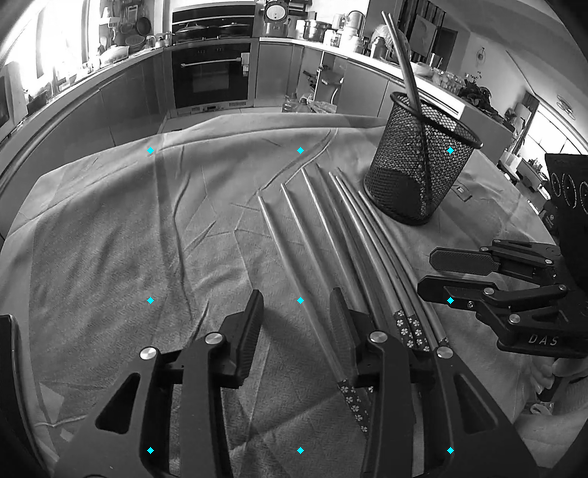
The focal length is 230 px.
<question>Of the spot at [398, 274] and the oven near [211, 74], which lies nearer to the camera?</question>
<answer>the spot at [398, 274]</answer>
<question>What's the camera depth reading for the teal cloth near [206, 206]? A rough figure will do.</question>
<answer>around 7 in</answer>
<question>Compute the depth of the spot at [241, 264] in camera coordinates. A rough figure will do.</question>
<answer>around 6 in</answer>
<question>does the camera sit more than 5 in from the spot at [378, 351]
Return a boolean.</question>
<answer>false</answer>
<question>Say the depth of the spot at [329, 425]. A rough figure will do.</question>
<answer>around 3 in</answer>
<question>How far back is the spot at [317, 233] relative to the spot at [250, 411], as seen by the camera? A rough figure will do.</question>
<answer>around 3 in</answer>
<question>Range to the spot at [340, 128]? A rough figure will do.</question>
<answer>around 11 in</answer>
